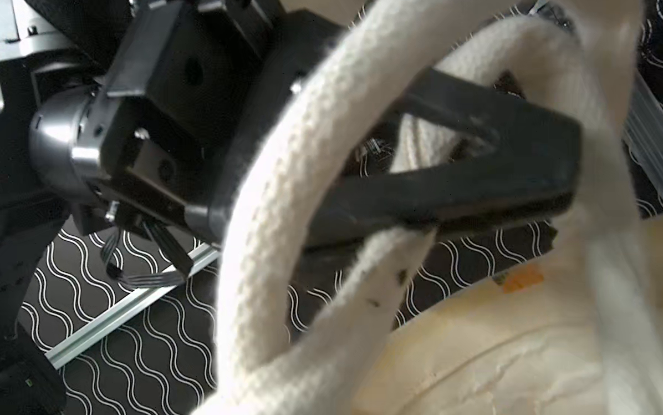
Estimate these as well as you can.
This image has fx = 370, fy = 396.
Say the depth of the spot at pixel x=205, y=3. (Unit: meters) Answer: The spot at pixel x=205, y=3 sits about 0.092 meters away.
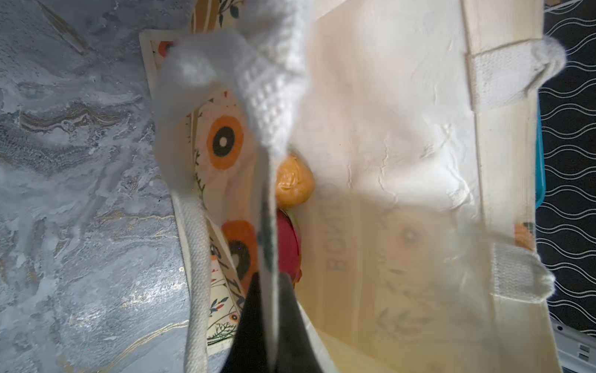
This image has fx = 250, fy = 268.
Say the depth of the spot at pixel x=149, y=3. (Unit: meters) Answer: The spot at pixel x=149, y=3 sits about 0.251 meters away.
